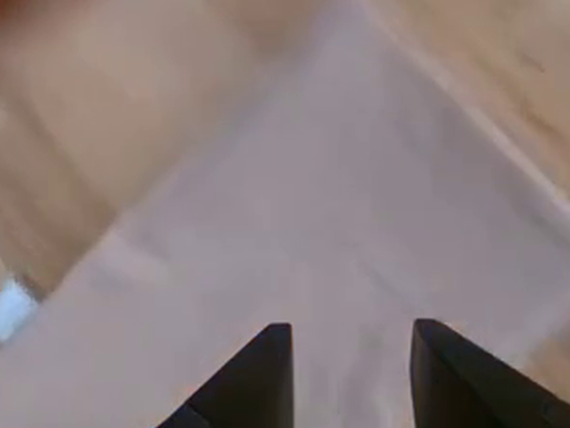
The camera's distance to the spot at (75, 141) is greater than its distance to the spot at (451, 267) by 36 mm.
Straight-line distance, the spot at (442, 348) to the spot at (496, 273): 115 mm.
Seen from the camera, the spot at (498, 41) lies at a depth of 191 mm.
In the depth comparison of the spot at (442, 348) and the spot at (496, 273), the closer one is the spot at (442, 348).
